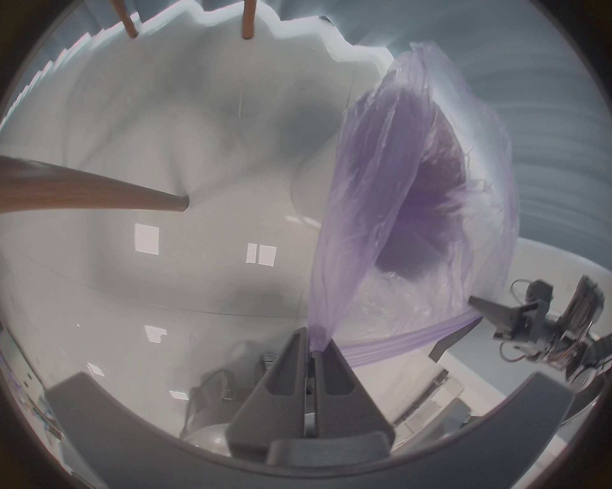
the spot at pixel (x=195, y=159) / the spot at pixel (x=269, y=212) distance (cm) = 18.5
measured depth of the spot at pixel (x=169, y=261) (cm) = 27.5
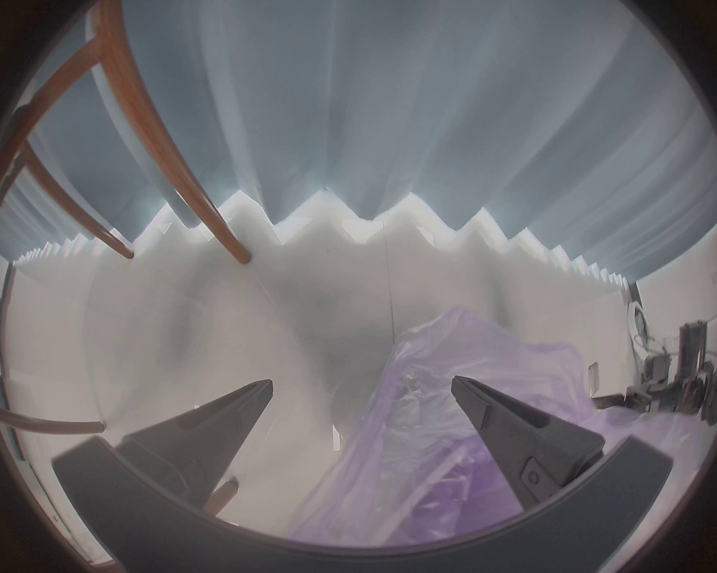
the spot at pixel (x=391, y=153) / the spot at pixel (x=234, y=319) distance (cm) = 37.3
measured depth of the spot at pixel (x=281, y=422) (cm) = 26.5
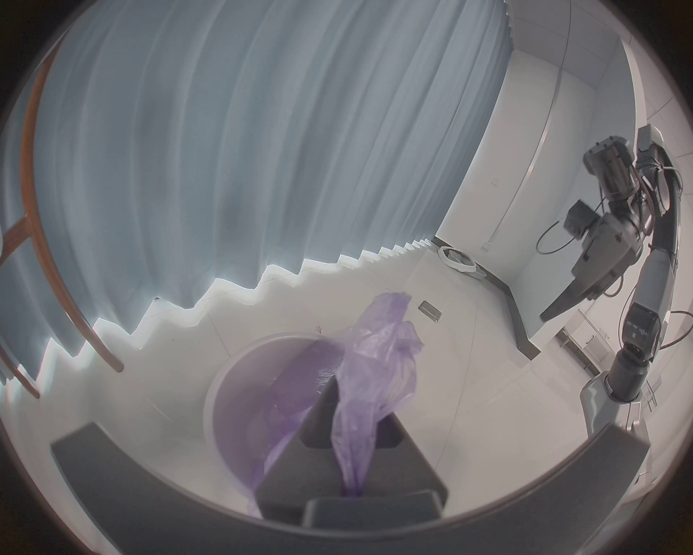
the spot at pixel (x=497, y=269) / the spot at pixel (x=454, y=270) distance (cm) = 68.3
measured depth of the spot at pixel (x=222, y=339) (cm) = 44.1
